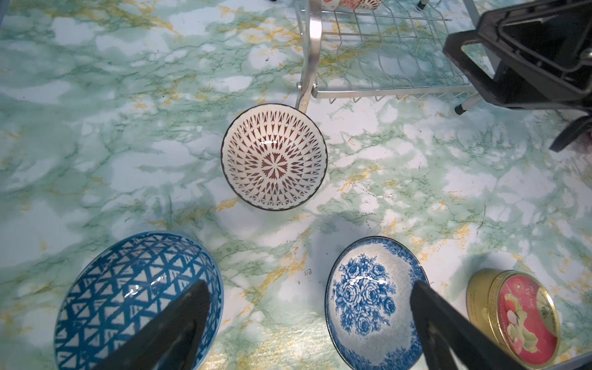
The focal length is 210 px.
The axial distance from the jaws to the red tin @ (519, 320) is eighty-nine millimetres.
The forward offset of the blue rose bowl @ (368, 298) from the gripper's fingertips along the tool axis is one hundred millimetres.
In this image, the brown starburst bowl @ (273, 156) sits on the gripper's left.
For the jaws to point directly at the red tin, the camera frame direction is down.
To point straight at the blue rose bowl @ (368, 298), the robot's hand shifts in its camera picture down.
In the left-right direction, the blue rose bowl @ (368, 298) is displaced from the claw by seventy-eight millimetres right.
